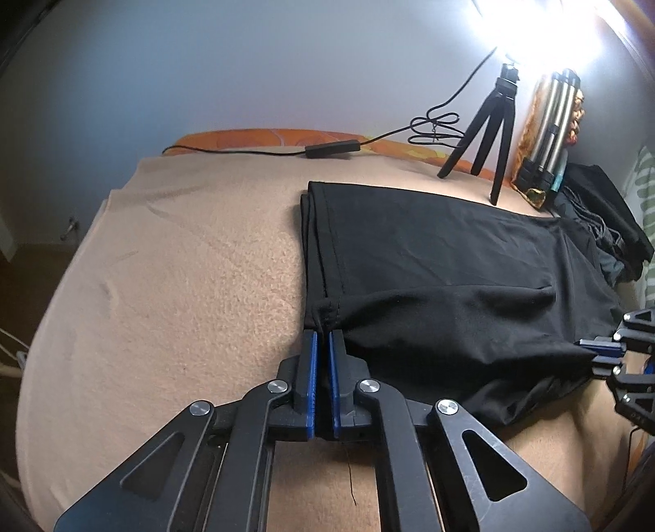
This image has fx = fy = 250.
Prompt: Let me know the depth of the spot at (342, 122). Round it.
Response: About 0.35 m from the camera.

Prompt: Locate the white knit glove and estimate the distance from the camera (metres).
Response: I don't see the white knit glove anywhere in the frame.

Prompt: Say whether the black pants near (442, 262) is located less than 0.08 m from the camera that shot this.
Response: No

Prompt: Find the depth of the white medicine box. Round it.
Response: No white medicine box in view, so I can't say.

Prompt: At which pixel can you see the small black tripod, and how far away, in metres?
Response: (491, 135), 0.27 m

